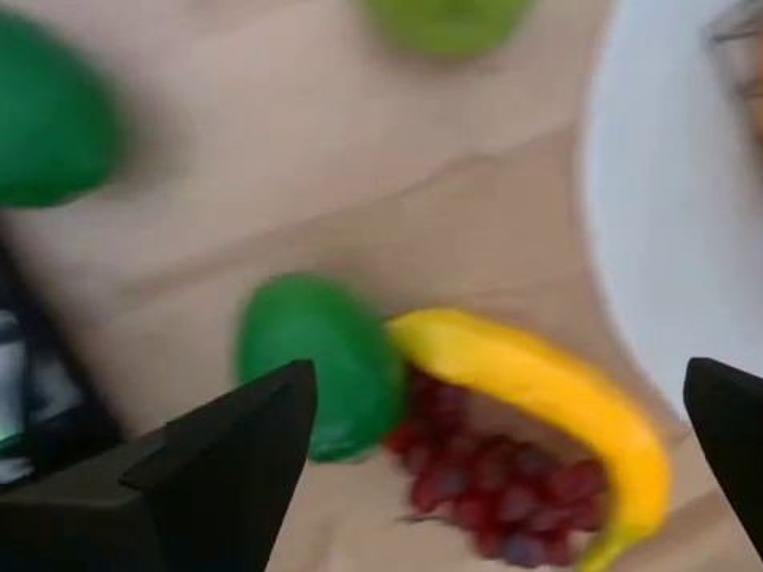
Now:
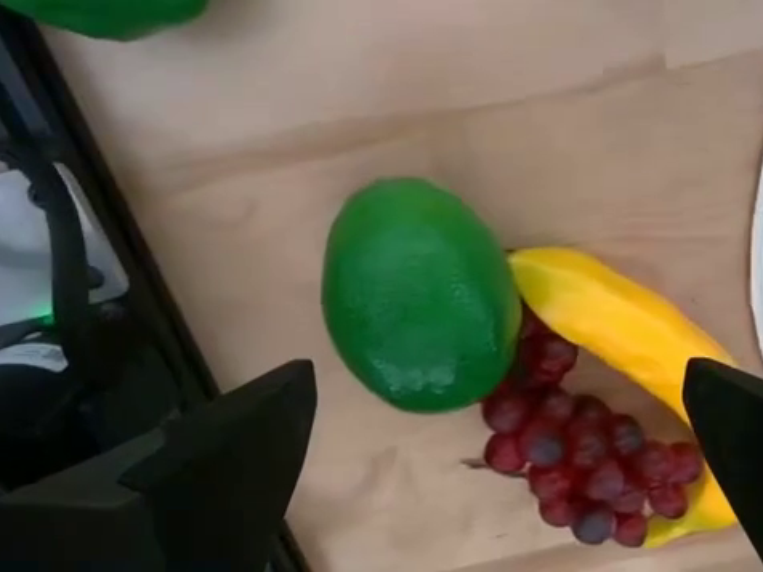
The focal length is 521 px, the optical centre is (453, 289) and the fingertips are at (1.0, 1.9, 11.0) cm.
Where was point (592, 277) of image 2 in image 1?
[468, 328]
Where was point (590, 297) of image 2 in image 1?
[470, 344]
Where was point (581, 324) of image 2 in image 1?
[464, 368]
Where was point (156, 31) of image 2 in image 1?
[79, 196]
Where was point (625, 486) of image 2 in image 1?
[537, 505]
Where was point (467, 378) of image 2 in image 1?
[361, 429]
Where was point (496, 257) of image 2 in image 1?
[371, 325]
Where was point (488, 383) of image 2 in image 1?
[381, 430]
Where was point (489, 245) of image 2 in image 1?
[364, 315]
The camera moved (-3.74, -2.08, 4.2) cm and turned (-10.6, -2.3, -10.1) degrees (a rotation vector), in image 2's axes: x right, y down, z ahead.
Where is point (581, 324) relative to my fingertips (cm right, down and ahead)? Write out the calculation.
In image 1: (464, 368)
Lens distortion: small
Corrected for the turn = (464, 368) rotated by (10.6, 2.3, 10.1) degrees = (479, 274)
Shift in x = 479 − 581 = -102 px
Pixels from centre = 479 − 453 = 26 px
Depth = (focal length × move right − pixels from centre × move ahead) ÷ shift = (521 × (-3.74) − 26 × 4.2) ÷ (-102) = (-1948.54 − 109.2) ÷ (-102) = -2057.74 ÷ (-102) = 20.2 cm
Right of the camera = (x − centre x) × depth ÷ focal length = (581 − 453) × 20.2 ÷ 521 = 5.0 cm
Down from the camera = (y − centre y) × depth ÷ focal length = (324 − 289) × 20.2 ÷ 521 = 1.4 cm
From the fingertips = (right, down, depth) − fingertips = (5.0, 1.4, 20.2) − (1.0, 1.9, 11.0) = (4.0, -0.5, 9.2) cm
Between the fingers? no
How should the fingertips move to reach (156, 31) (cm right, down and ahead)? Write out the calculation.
In image 1: (79, 196)
Lens distortion: small, but the parallax is too slight for a reliable depth
Depth ≈ 14.1 cm
Right of the camera = (x − centre x) × depth ÷ focal length = (156 − 453) × 14.1 ÷ 521 = -8.0 cm
Down from the camera = (y − centre y) × depth ÷ focal length = (31 − 289) × 14.1 ÷ 521 = -7.0 cm
From the fingertips = (right, down, depth) − fingertips = (-8.0, -7.0, 14.1) − (1.0, 1.9, 11.0) = (-9.0, -8.9, 3.1) cm
Between the fingers? no
